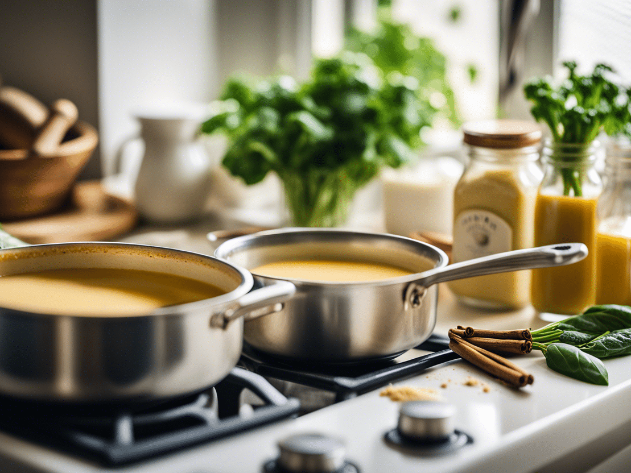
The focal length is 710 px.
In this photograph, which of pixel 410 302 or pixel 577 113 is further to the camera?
pixel 577 113

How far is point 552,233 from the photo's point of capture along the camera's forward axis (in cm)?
99

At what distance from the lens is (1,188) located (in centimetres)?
145

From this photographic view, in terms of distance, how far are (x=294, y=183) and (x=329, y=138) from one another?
0.59 feet

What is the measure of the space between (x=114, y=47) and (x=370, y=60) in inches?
27.5

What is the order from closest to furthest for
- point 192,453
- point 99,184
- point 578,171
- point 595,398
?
point 192,453 < point 595,398 < point 578,171 < point 99,184

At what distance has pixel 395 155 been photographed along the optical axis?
146 cm

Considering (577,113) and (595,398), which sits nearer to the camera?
(595,398)

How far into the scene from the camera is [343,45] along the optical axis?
216cm

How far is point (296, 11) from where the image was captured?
234 centimetres

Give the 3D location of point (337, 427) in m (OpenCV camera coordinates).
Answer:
(0.02, 0.17, 0.63)

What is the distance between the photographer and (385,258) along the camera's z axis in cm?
90

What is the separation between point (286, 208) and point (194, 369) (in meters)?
1.09

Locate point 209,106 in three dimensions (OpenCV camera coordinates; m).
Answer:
(-0.29, -0.36, 1.95)

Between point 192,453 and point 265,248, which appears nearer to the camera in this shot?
point 192,453

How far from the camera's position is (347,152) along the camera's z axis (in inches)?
57.4

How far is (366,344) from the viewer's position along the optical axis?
2.35 ft

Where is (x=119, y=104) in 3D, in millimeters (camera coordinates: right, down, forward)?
(-532, -358, 1927)

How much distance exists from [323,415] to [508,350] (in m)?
0.28

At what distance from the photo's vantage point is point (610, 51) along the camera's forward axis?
1.62 meters

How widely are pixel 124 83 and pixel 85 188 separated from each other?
34cm

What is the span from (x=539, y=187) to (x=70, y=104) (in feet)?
3.42

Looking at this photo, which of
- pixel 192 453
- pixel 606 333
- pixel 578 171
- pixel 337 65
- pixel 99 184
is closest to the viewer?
pixel 192 453
